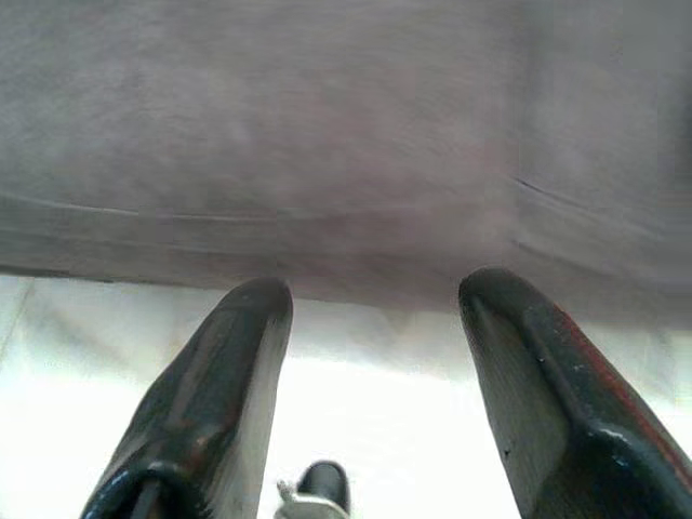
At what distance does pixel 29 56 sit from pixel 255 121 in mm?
158

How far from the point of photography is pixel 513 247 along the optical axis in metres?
0.295

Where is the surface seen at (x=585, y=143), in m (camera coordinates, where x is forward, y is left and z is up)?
(0.273, -0.151, 0.067)

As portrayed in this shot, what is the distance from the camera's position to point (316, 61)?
27.1 centimetres

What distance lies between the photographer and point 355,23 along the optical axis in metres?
0.272

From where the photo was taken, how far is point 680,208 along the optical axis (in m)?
0.265

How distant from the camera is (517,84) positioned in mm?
276

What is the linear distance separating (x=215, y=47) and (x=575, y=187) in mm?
244

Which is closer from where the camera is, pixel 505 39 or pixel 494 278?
pixel 494 278

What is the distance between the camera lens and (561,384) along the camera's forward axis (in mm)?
60

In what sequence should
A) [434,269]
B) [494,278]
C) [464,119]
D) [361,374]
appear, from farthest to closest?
[361,374] > [434,269] > [464,119] > [494,278]

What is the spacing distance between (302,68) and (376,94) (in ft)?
0.161

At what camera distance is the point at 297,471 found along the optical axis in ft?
1.945

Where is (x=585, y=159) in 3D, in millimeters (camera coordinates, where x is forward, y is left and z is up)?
(273, -151, 56)

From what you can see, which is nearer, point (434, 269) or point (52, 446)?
point (434, 269)

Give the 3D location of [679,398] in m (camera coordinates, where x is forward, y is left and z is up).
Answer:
(0.609, -0.469, -0.210)

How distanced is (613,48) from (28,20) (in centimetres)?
37.9

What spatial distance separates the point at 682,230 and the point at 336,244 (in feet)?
0.722

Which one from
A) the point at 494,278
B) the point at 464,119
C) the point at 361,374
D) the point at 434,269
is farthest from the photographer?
the point at 361,374

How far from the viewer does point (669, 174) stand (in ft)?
0.863

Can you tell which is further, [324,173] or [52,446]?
[52,446]

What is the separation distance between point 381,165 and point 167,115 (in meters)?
0.140

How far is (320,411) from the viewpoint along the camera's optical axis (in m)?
0.619
